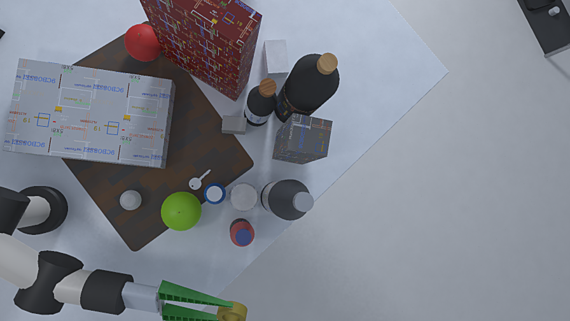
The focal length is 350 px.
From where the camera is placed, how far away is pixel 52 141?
0.708 metres

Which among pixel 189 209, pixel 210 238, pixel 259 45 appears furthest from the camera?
pixel 259 45

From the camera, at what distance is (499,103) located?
1656mm

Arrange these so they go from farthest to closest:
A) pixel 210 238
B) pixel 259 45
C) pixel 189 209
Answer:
pixel 259 45
pixel 210 238
pixel 189 209

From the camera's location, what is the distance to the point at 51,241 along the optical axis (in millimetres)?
744

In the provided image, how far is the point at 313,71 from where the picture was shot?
0.574 meters

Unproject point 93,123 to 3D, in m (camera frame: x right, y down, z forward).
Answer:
(-0.394, -0.077, 0.724)

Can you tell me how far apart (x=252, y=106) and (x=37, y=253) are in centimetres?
45.4

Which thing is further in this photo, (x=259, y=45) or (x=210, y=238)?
(x=259, y=45)

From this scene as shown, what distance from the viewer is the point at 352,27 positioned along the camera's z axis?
2.948 ft

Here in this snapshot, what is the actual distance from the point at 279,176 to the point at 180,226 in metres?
0.251

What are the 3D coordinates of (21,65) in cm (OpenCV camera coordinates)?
(-53.2, -19.2, 71.0)

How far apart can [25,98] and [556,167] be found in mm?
2069

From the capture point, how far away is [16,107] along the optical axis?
0.702 meters

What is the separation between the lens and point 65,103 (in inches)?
28.26

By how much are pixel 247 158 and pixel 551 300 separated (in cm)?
166.9

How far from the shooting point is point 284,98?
71.3 centimetres

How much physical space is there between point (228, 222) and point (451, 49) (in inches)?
54.76

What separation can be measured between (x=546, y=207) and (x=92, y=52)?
1932mm

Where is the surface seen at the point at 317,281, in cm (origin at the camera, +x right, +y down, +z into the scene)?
(13.2, 49.8, 144.6)

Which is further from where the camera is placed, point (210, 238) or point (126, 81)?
point (210, 238)

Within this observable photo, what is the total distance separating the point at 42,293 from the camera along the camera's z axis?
0.579 m
